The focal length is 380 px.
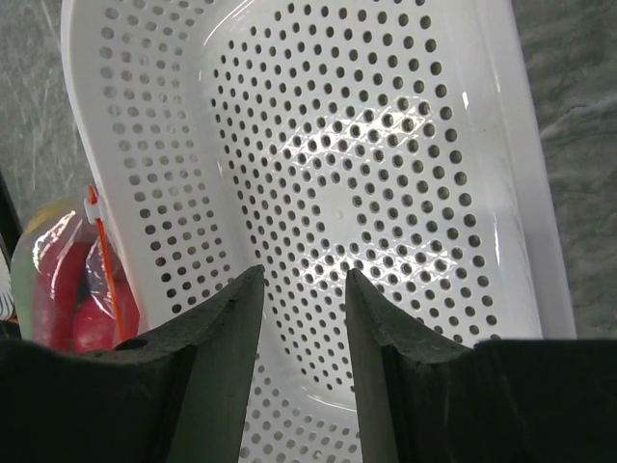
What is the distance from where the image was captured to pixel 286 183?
0.267m

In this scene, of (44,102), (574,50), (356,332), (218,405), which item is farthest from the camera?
(44,102)

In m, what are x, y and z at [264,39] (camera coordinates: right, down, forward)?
(-0.034, -0.125, 0.247)

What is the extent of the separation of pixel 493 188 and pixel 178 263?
8.27 inches

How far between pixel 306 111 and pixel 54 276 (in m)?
0.232

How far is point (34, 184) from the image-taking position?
477mm

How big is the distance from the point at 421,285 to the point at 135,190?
7.77 inches

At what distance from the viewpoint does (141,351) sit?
0.069 meters

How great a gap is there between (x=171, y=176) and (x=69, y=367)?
251 millimetres

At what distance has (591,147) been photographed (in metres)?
0.176

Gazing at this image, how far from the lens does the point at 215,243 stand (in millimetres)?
294

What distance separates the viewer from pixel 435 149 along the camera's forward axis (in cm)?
21.2

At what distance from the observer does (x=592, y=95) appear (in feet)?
0.562

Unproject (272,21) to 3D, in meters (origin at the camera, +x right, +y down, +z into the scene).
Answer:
(-0.028, -0.133, 0.240)

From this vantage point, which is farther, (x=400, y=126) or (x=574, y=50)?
(x=400, y=126)

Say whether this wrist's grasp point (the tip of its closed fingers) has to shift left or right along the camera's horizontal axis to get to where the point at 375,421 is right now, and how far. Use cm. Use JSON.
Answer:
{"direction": "right", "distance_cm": 1.7}

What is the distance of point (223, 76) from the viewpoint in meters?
0.272

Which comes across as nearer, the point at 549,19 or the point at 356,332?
the point at 356,332

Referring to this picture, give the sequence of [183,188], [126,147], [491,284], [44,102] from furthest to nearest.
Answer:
[44,102] → [183,188] → [126,147] → [491,284]

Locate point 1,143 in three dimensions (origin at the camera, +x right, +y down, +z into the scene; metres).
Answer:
(-0.415, -0.114, 0.495)

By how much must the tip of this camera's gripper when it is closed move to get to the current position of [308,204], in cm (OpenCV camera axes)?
(0.0, -3.5, 11.2)

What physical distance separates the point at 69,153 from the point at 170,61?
225mm

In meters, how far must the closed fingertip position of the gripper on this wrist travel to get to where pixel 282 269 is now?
0.141

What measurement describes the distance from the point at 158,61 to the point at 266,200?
12.3 cm

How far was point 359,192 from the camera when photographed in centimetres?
24.0

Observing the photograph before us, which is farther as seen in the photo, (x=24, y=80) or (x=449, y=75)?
(x=24, y=80)

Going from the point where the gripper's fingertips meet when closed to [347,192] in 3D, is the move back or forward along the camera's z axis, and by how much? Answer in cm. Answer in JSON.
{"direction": "forward", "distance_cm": 9.5}
